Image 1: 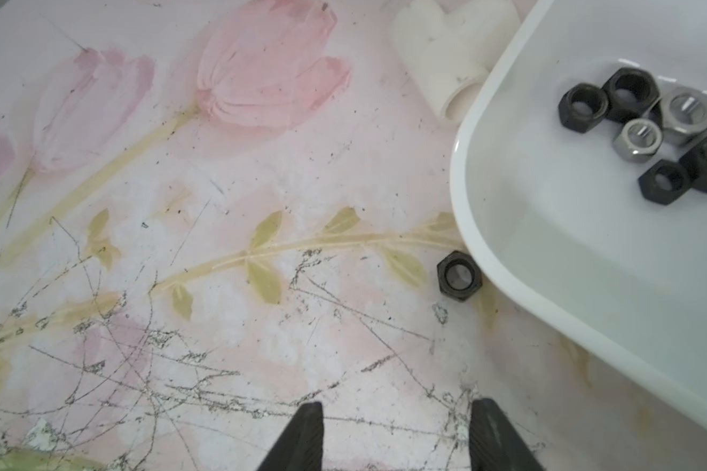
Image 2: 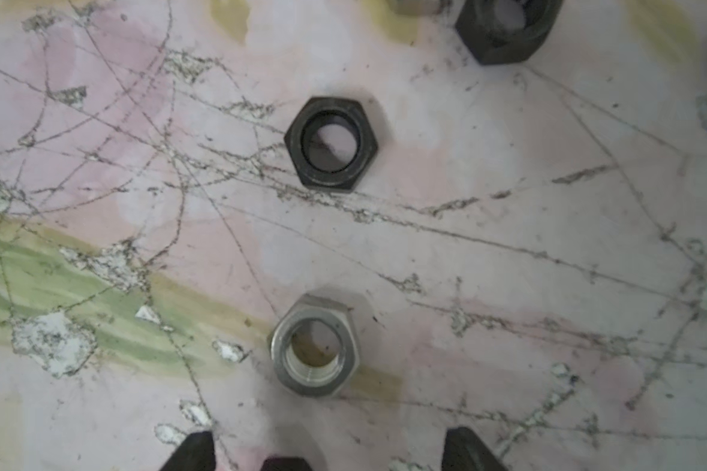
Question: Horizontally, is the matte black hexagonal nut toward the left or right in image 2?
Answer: right

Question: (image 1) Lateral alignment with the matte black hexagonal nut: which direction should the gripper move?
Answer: right

